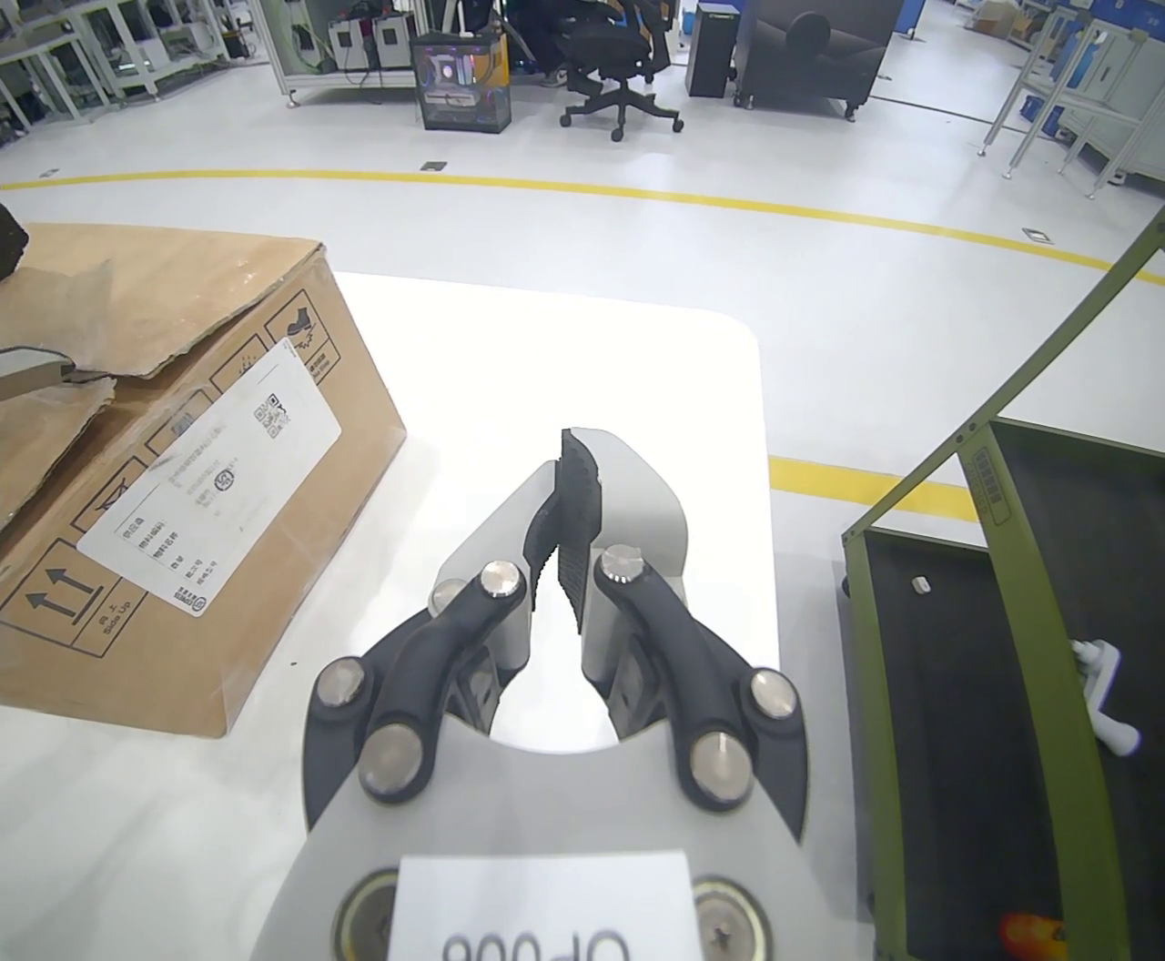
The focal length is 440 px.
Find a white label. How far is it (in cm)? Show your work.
Location: (207, 474)
Opposite edges: (135, 584), (309, 375)
Size in the image = √((309 - 135)² + (584 - 375)²) = 272 px
Actual size ≈ 12.7 cm
Distance = focal length · actual size / size in the image = 440 · 12.7 / 272 = 20.5 cm
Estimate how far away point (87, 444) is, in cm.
15.9
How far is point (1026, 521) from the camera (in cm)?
45.6
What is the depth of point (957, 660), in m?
0.688
